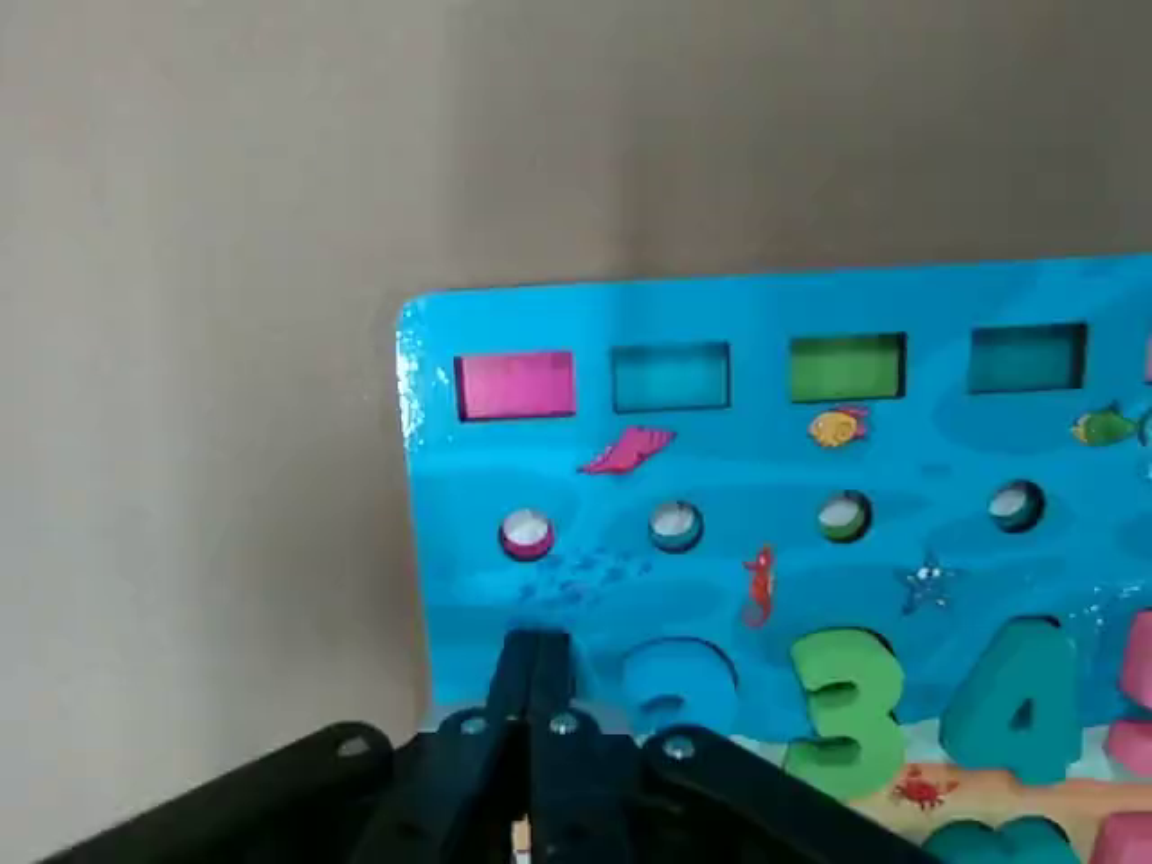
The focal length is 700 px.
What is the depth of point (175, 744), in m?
0.170
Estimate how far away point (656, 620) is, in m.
0.142
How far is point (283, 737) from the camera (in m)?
0.168
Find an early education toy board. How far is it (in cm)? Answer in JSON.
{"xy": [825, 513], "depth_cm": 14.0}
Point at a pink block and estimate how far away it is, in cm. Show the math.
Position in the image: (497, 386)
Endpoints: (458, 388), (573, 382)
Size in pixels = √((573 - 458)² + (388 - 382)²) = 115 px
Actual size ≈ 2.2 cm
Distance from the camera = focal length · actual size / size in pixels = 700 · 2.2 / 115 = 13.4 cm
